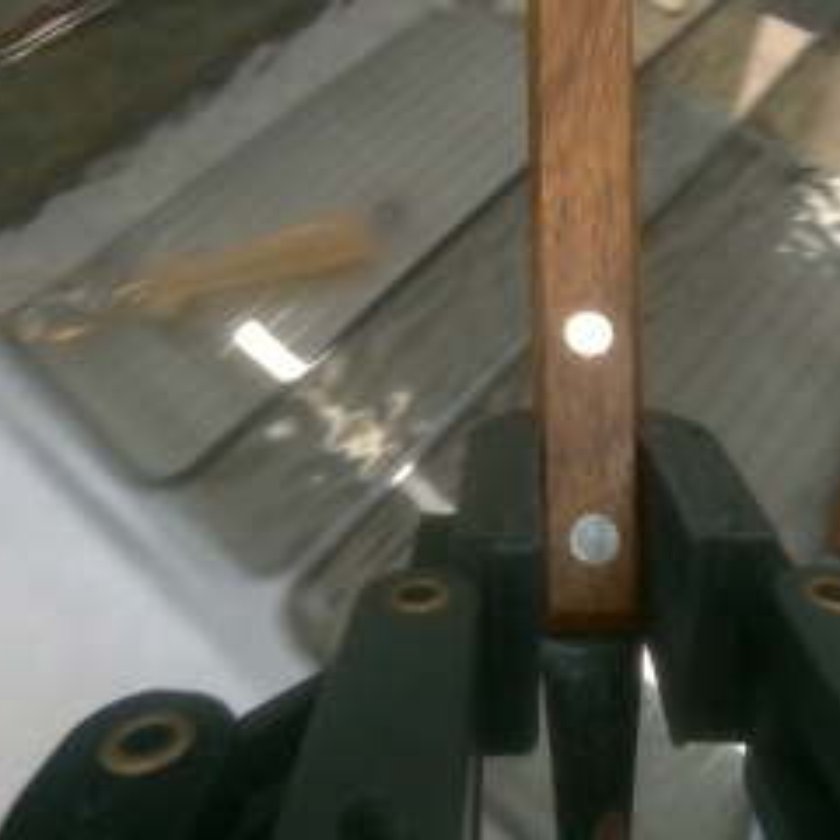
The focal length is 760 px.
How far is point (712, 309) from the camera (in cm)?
27.1
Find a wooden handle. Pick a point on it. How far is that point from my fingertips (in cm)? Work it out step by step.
Where the fingertips would meet: pixel (577, 464), depth: about 11.2 cm
Wooden handle: pixel (582, 159), depth: about 9.1 cm
Forward = object depth - fingertip depth = 9.1 - 11.2 = -2.1 cm
Right of the fingertips: about -0.1 cm
Down from the fingertips: about -3.8 cm
Straight-line distance = sqrt(forward^2 + right^2 + down^2) = sqrt((-2.1)^2 + (-0.1)^2 + (-3.8)^2) = 4.3 cm
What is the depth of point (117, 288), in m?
0.274
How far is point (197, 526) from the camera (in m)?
0.237
